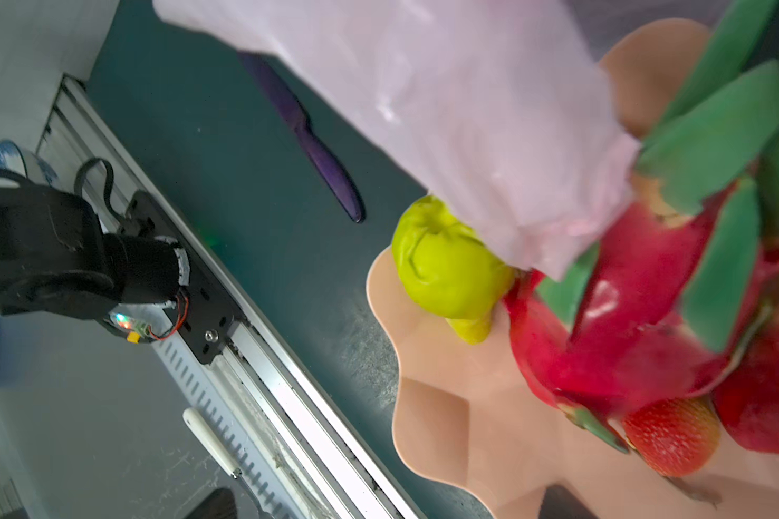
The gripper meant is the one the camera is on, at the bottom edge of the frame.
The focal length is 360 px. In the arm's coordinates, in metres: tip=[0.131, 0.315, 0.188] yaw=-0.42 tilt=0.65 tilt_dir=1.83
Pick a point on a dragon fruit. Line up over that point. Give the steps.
Dragon fruit: at (631, 328)
Where the gripper would land: (480, 392)
Gap right in the image ≈ 0.071 m
Gap up in the image ≈ 0.044 m
Image right, in the arm's axes = (cos(yaw), sin(yaw)) = (cos(-0.42), sin(-0.42)) = (0.913, -0.408)
Image up, in the arm's axes = (-sin(yaw), cos(yaw)) = (0.408, 0.913)
Move = gap right × image right + gap up × image up = 0.071 × (0.913, -0.408) + 0.044 × (0.408, 0.913) = (0.083, 0.011) m
New position = tip + move = (0.131, 0.315) + (0.083, 0.011) = (0.214, 0.326) m
Distance to move = √(0.083² + 0.011²) = 0.084 m
Already lined up (within 0.02 m)? 0.084 ≥ 0.02, so no
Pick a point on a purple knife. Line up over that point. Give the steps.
Purple knife: at (303, 131)
Where the gripper would land: (480, 392)
Gap right in the image ≈ -0.154 m
Gap up in the image ≈ 0.204 m
Image right, in the arm's axes = (cos(yaw), sin(yaw)) = (cos(-0.42), sin(-0.42)) = (0.913, -0.408)
Image up, in the arm's axes = (-sin(yaw), cos(yaw)) = (0.408, 0.913)
Move = gap right × image right + gap up × image up = -0.154 × (0.913, -0.408) + 0.204 × (0.408, 0.913) = (-0.057, 0.249) m
New position = tip + move = (0.131, 0.315) + (-0.057, 0.249) = (0.074, 0.564) m
Distance to move = √((-0.057)² + 0.249²) = 0.255 m
Already lined up (within 0.02 m)? 0.255 ≥ 0.02, so no
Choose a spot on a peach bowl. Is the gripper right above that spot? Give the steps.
Peach bowl: at (467, 427)
Where the gripper would land: (480, 392)
Gap right in the image ≈ -0.006 m
Gap up in the image ≈ -0.019 m
Image right, in the arm's axes = (cos(yaw), sin(yaw)) = (cos(-0.42), sin(-0.42)) = (0.913, -0.408)
Image up, in the arm's axes = (-sin(yaw), cos(yaw)) = (0.408, 0.913)
Move = gap right × image right + gap up × image up = -0.006 × (0.913, -0.408) + (-0.019) × (0.408, 0.913) = (-0.013, -0.015) m
New position = tip + move = (0.131, 0.315) + (-0.013, -0.015) = (0.118, 0.300) m
Distance to move = √((-0.013)² + (-0.015)²) = 0.01985 m
Lined up (within 0.02 m)? 0.01985 < 0.02, so yes
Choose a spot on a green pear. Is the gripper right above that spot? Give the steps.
Green pear: at (445, 274)
Where the gripper would land: (480, 392)
Gap right in the image ≈ -0.002 m
Gap up in the image ≈ 0.067 m
Image right, in the arm's axes = (cos(yaw), sin(yaw)) = (cos(-0.42), sin(-0.42)) = (0.913, -0.408)
Image up, in the arm's axes = (-sin(yaw), cos(yaw)) = (0.408, 0.913)
Move = gap right × image right + gap up × image up = -0.002 × (0.913, -0.408) + 0.067 × (0.408, 0.913) = (0.026, 0.062) m
New position = tip + move = (0.131, 0.315) + (0.026, 0.062) = (0.157, 0.377) m
Distance to move = √(0.026² + 0.062²) = 0.067 m
Lined up (within 0.02 m)? 0.067 ≥ 0.02, so no
